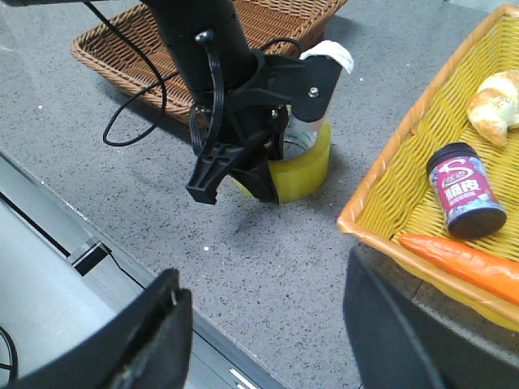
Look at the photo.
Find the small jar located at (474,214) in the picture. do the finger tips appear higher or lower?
The finger tips are lower in the picture.

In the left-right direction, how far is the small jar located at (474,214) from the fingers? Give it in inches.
Measured sideways from the fingers, the position of the small jar located at (474,214) is 6.9 inches to the right.

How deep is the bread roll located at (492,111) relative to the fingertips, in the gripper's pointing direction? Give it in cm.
Ignoring sideways offset, the bread roll located at (492,111) is ahead of the fingertips along the approach axis by 32.1 centimetres.

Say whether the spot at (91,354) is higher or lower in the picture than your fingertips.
In the picture, the spot at (91,354) appears lower than the fingertips.

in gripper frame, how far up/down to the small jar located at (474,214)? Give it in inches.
The gripper's vertical error to the small jar located at (474,214), expressed in its own frame, is 2.7 inches down.

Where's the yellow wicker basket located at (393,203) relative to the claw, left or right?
The yellow wicker basket located at (393,203) is positioned to the gripper's right.

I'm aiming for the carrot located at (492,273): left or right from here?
Horizontally, the carrot located at (492,273) is offset from the gripper to the right.

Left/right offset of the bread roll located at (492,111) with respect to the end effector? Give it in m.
The lateral offset of the bread roll located at (492,111) from the gripper fingertips is 0.238 metres to the right.

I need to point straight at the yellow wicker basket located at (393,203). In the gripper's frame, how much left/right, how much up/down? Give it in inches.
The sideways and vertical offset from the gripper's axis to the yellow wicker basket located at (393,203) is 4.7 inches to the right and 2.8 inches down.

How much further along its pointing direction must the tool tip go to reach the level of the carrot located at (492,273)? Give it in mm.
The gripper's remaining advance to be level with the carrot located at (492,273) is 168 millimetres.

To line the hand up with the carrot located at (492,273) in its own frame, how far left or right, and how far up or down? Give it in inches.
To center the carrot located at (492,273) on the tool axis, the gripper moves 6.9 inches to the right and 3.9 inches down.

